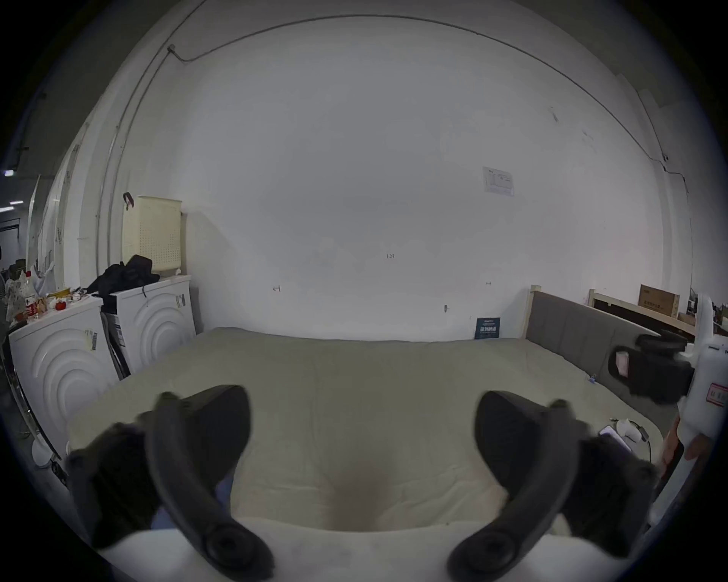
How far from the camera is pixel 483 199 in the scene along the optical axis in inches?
41.53

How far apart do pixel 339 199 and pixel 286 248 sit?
39.2cm

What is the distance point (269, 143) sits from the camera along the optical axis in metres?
0.997

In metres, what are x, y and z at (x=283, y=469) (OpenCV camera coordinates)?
(-0.182, 0.399, 0.352)

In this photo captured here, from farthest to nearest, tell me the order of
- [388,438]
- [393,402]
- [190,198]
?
1. [190,198]
2. [393,402]
3. [388,438]

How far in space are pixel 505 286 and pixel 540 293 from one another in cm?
23.2

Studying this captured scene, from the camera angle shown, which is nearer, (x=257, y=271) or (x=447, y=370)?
(x=447, y=370)

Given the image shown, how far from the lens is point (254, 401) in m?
0.569

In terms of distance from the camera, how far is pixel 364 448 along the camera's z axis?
0.443 meters

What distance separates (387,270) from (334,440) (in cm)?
86.1

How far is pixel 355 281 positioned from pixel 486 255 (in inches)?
30.37

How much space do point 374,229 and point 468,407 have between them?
0.919m

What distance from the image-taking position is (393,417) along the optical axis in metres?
0.557

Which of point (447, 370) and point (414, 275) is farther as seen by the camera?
point (414, 275)

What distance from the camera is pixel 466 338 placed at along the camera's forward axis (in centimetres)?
120.4

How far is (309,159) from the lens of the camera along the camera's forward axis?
1.022 meters

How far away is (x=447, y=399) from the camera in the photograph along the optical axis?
25.01 inches

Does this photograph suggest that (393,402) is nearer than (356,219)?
Yes

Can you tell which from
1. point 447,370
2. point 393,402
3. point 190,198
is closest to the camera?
point 393,402

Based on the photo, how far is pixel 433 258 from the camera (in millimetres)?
1124

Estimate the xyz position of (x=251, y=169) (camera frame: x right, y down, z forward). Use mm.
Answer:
(-667, -730, 1030)

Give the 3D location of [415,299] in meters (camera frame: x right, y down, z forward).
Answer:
(0.281, 0.043, 1.165)

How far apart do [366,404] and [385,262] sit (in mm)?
730
